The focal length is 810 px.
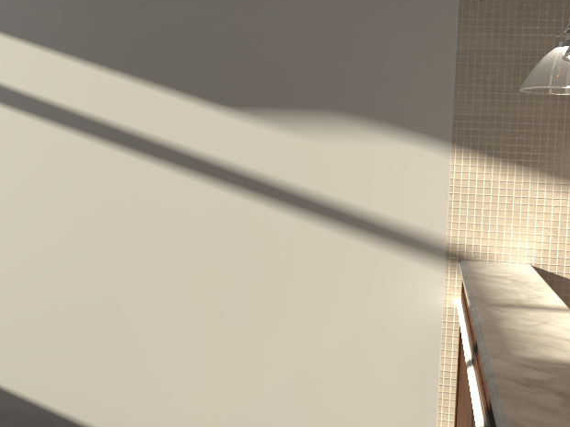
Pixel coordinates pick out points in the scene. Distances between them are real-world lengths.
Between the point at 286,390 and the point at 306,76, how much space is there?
1.54 m

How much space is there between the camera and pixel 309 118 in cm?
392

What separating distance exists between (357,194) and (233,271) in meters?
0.72

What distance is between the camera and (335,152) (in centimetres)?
391

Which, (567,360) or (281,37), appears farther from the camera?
(281,37)

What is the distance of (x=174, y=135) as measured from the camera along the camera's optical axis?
4.05 metres

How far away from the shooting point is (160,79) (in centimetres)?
404

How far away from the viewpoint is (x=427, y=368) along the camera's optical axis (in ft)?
12.8

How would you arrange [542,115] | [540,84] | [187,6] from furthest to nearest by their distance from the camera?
1. [187,6]
2. [542,115]
3. [540,84]

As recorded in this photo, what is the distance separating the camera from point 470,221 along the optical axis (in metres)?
3.82

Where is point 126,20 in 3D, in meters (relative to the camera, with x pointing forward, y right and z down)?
(4.05, -0.80, -0.98)

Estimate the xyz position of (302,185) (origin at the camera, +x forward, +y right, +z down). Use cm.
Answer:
(395, 8, -14)

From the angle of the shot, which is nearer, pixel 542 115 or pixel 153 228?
pixel 542 115

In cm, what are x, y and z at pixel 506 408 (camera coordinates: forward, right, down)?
(160, 42, 37)

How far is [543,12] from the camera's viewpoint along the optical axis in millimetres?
3697

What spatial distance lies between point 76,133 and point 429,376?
212 centimetres

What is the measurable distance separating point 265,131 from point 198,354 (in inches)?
46.2

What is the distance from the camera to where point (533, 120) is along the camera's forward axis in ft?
12.3

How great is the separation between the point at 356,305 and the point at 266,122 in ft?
3.22

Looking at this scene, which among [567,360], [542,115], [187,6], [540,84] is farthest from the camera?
[187,6]

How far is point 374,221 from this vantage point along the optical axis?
3899 millimetres

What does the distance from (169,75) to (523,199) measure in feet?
5.87

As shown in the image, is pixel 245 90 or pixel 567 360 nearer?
pixel 567 360
